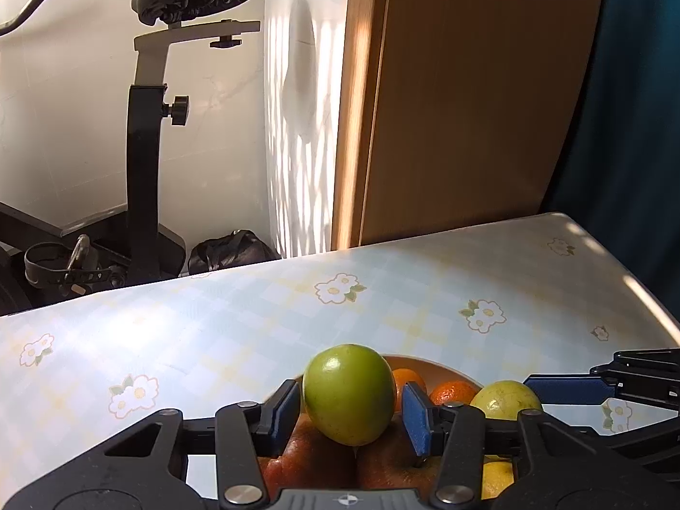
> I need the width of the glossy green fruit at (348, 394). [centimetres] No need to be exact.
5
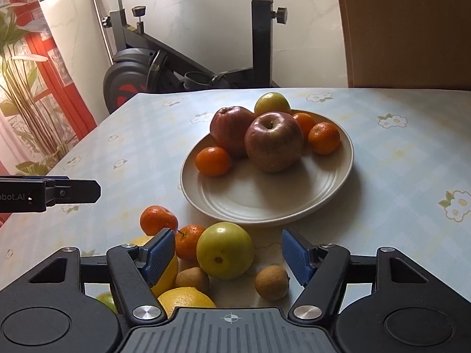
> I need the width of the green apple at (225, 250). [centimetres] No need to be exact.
5
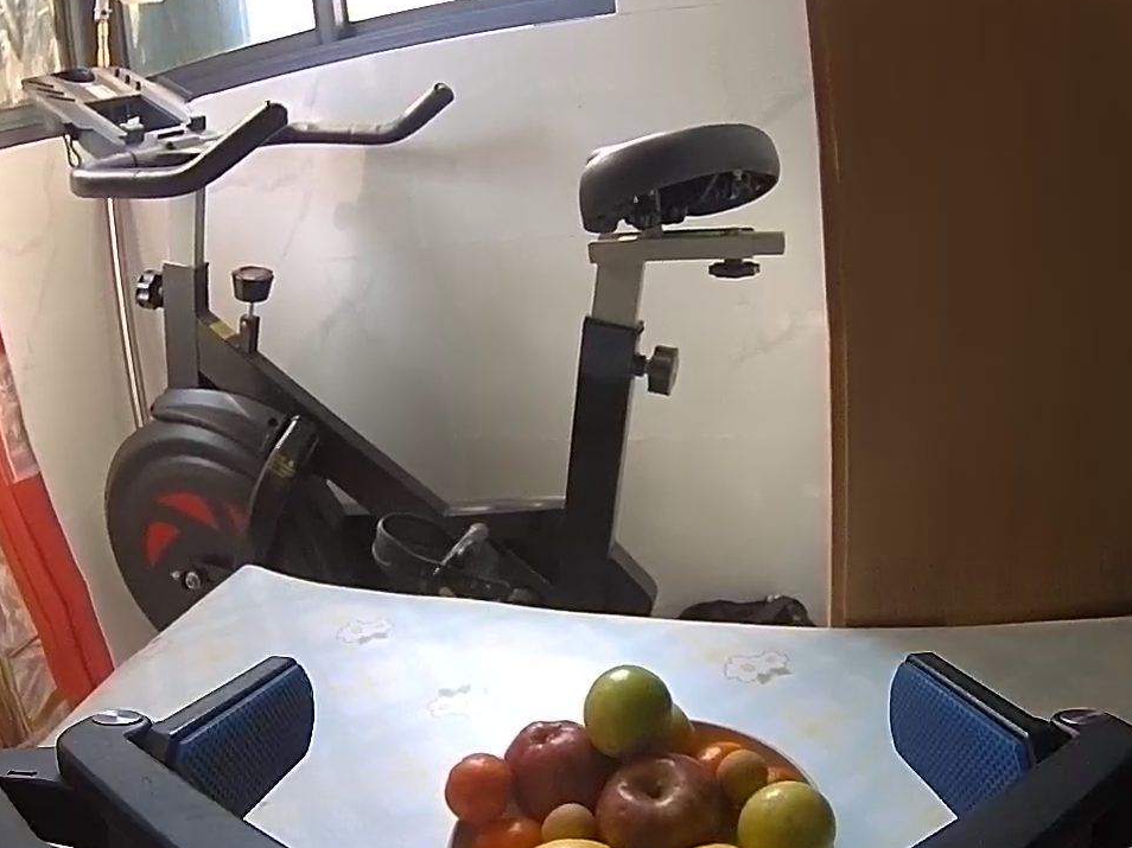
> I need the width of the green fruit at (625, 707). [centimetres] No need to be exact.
5
